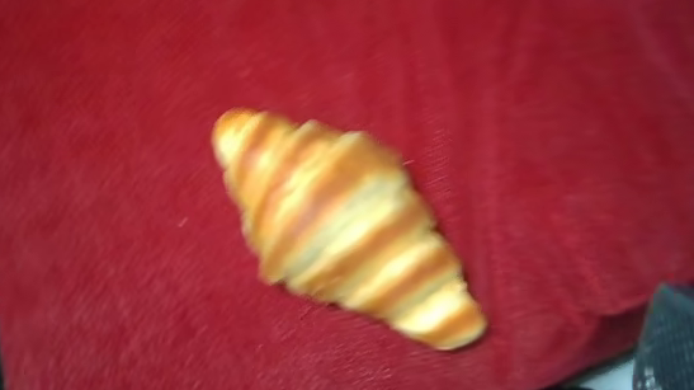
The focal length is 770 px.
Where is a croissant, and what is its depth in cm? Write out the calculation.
Pixel: (336, 224)
Edge pixels: (321, 300), (381, 146)
Apparent size = √((381 − 321)² + (300 − 146)²) = 165 px
Physical size ≈ 7.6 cm
Distance = focal length × physical size / apparent size = 770 × 7.6 / 165 = 35.5 cm
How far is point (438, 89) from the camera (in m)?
0.41
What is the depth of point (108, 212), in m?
0.38
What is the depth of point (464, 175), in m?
0.40
